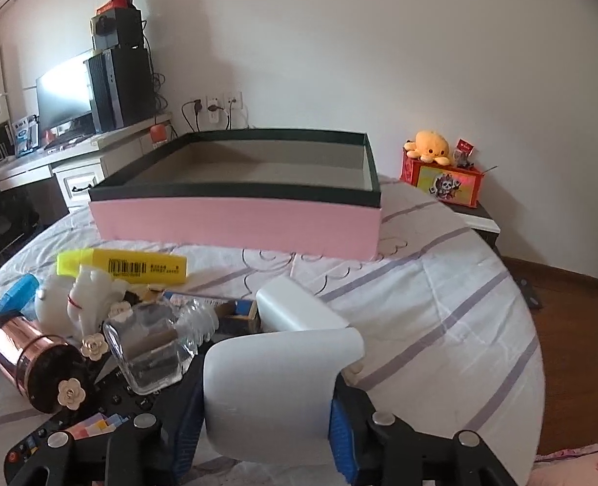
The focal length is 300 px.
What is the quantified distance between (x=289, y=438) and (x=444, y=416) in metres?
0.088

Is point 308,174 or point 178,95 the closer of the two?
point 308,174

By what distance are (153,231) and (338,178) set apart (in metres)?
0.242

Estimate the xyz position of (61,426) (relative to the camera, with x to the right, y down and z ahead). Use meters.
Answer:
(-0.112, 0.083, 0.089)

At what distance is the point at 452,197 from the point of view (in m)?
1.129

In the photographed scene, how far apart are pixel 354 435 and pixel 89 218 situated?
15.23 inches

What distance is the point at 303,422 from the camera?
0.086m

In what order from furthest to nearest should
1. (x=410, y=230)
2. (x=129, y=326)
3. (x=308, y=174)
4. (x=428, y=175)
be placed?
1. (x=428, y=175)
2. (x=308, y=174)
3. (x=410, y=230)
4. (x=129, y=326)

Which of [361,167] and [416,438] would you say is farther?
[361,167]

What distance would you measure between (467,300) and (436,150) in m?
1.041

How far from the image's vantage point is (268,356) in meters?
0.093

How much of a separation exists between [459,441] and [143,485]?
8.2cm

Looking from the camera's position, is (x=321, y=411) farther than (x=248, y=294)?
No

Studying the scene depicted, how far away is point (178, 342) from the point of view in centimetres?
13.2

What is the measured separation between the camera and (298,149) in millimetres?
430

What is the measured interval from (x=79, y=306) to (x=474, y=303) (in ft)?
0.861

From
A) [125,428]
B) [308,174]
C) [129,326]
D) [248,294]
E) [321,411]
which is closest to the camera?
[125,428]

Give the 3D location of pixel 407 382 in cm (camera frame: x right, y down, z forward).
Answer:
(6.0, 7.1, 14.0)

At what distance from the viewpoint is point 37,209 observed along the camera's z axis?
1729mm

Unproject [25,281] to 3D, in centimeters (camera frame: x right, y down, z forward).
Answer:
(-21.8, 2.1, 16.6)

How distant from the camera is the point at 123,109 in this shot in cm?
99.6

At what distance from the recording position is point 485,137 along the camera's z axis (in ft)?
3.778

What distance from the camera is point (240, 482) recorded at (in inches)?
3.72
